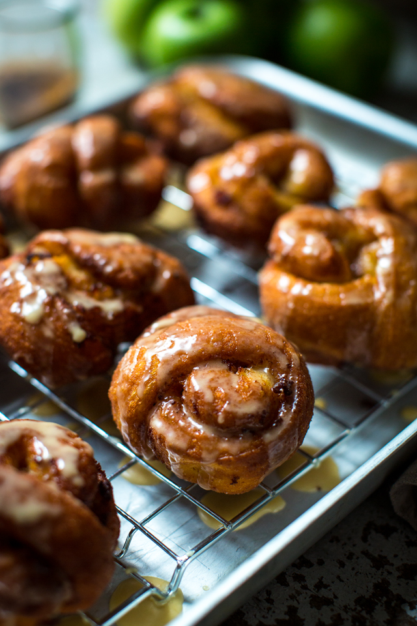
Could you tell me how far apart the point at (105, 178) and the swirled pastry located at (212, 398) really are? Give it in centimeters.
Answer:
Around 18.1 centimeters
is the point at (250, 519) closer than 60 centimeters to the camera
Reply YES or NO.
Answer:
YES
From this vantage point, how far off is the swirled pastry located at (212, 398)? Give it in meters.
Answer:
Around 0.382 meters
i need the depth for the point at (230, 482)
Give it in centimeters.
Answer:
Around 38.7 centimeters
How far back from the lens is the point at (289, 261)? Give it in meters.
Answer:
Around 0.457 meters
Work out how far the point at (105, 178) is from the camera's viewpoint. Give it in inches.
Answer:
Around 20.4 inches
